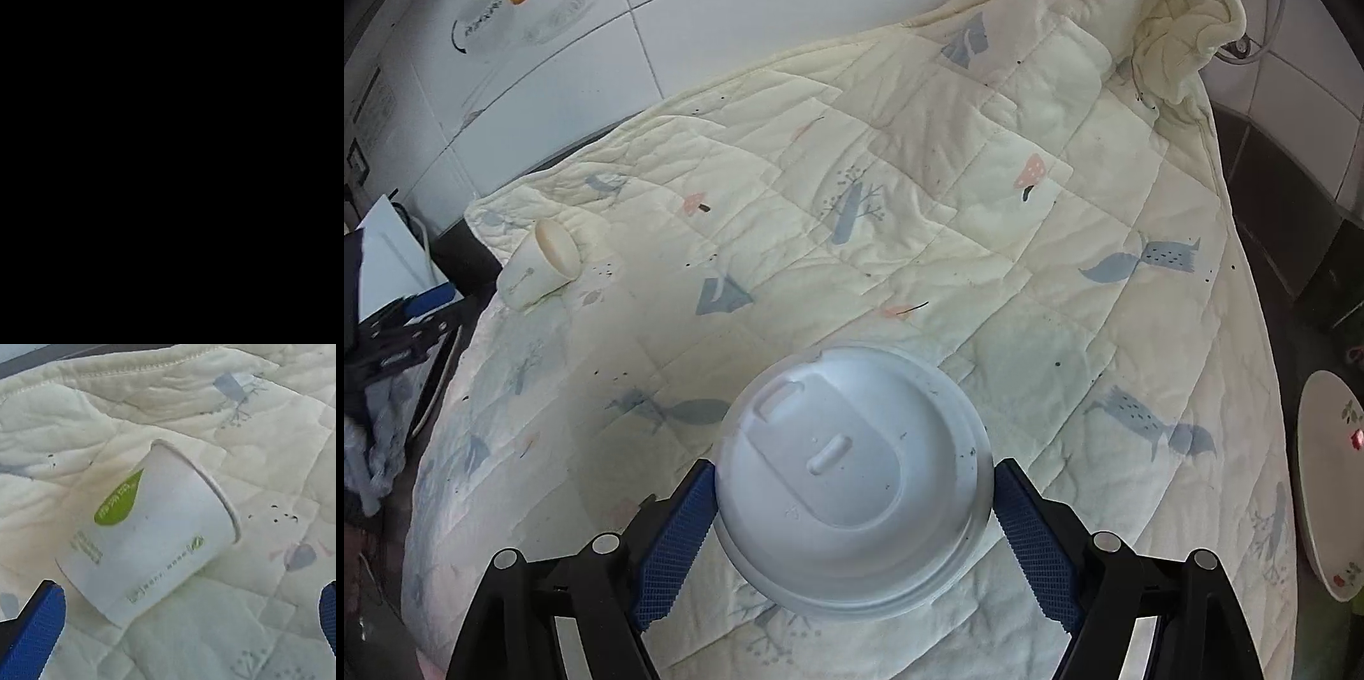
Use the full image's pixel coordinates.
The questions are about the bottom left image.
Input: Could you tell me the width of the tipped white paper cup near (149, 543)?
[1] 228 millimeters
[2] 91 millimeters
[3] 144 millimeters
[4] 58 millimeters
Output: 4
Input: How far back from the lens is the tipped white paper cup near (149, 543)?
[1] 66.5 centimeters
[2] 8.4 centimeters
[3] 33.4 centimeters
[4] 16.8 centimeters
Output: 4
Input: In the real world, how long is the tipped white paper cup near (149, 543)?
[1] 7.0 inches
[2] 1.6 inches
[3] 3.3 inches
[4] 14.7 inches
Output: 3
